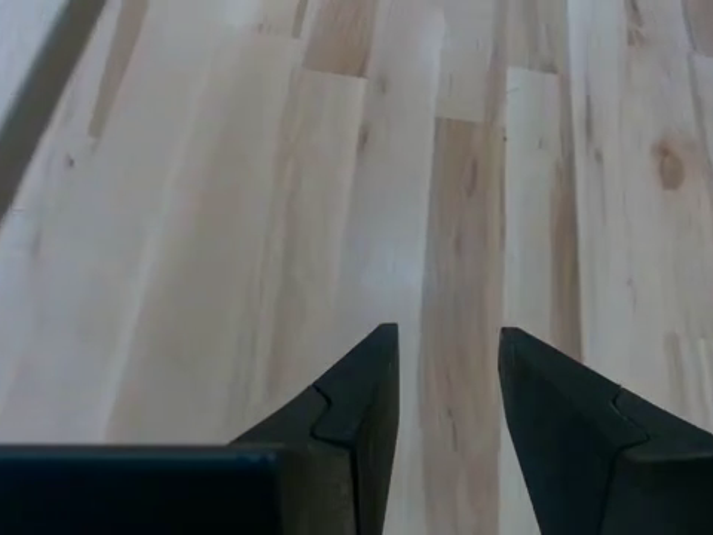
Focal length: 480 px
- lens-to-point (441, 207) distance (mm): 267
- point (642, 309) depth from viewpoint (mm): 252
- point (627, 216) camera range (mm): 272
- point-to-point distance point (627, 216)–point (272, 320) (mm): 212
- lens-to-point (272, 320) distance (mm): 241
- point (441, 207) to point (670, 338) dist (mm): 146
